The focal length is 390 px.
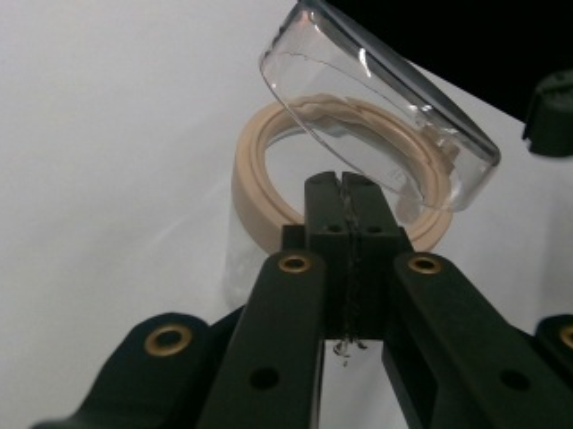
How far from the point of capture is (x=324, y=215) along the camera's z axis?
93 millimetres

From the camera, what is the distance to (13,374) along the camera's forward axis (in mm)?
165

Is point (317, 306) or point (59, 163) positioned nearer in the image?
point (317, 306)

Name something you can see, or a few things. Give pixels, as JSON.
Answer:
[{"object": "beige seal ring", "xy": [256, 170]}]

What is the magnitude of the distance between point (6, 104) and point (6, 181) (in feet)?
0.212

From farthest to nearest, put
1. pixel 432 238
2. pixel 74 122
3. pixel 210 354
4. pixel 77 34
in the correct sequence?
pixel 77 34 > pixel 74 122 > pixel 432 238 > pixel 210 354

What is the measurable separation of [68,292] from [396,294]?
0.558 feet

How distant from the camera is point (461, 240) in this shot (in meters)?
0.251

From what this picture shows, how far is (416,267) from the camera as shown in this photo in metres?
0.076

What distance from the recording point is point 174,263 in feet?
0.679

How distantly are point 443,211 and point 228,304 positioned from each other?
0.116 meters

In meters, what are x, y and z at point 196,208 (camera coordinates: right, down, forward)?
(-0.052, -0.004, 0.230)

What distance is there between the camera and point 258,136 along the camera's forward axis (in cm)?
13.7

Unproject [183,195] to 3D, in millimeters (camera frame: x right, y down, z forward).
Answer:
(-60, -11, 234)

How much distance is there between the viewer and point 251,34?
35.3 cm

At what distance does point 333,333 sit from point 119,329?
13.3cm

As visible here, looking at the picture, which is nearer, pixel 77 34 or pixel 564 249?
pixel 564 249

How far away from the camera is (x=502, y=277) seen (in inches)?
9.36
